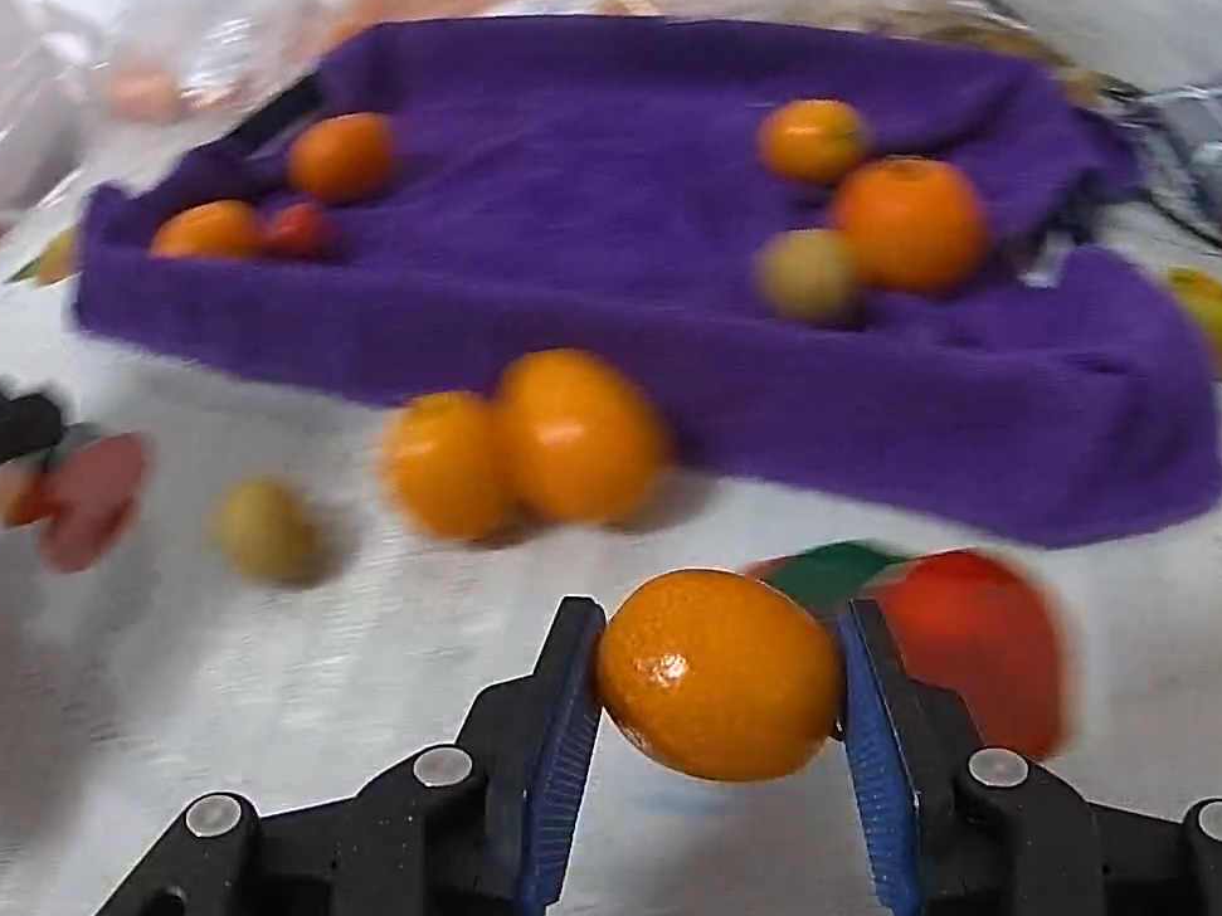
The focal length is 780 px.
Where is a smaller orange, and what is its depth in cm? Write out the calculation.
Pixel: (442, 456)
Edges: (428, 395), (455, 537)
Apparent size = √((455 − 428)² + (537 − 395)²) = 145 px
Physical size ≈ 3.1 cm
Distance = focal length × physical size / apparent size = 780 × 3.1 / 145 = 16.7 cm
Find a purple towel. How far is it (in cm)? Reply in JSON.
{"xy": [582, 189], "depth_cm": 26.6}
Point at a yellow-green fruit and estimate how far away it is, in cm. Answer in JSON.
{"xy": [267, 535], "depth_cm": 15.3}
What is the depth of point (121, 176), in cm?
32.4
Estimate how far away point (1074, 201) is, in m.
0.22
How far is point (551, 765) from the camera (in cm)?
7.9
